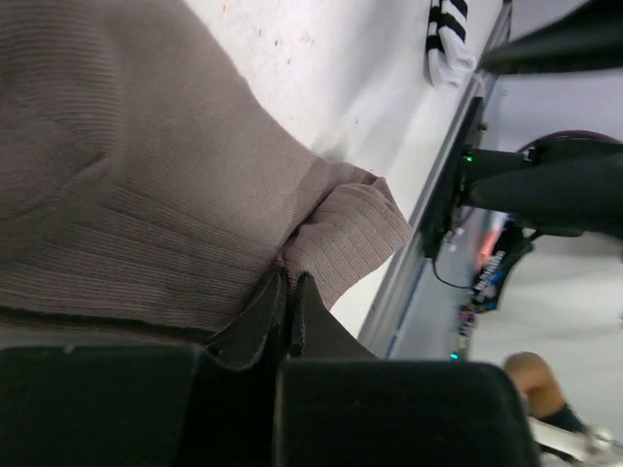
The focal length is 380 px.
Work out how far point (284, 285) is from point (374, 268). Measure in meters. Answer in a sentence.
The distance of point (284, 285) from point (374, 268) is about 0.05 meters.
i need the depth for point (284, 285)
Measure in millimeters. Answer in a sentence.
The distance from the camera to point (284, 285) is 129 millimeters.
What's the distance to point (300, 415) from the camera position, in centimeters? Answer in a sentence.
In this image, the depth of point (300, 415) is roughly 3 centimeters.
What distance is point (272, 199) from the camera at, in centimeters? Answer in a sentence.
Looking through the camera, point (272, 199) is about 14 centimeters away.
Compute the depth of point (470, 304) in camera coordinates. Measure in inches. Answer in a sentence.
Point (470, 304) is at a depth of 32 inches.
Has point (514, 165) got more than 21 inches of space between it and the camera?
no
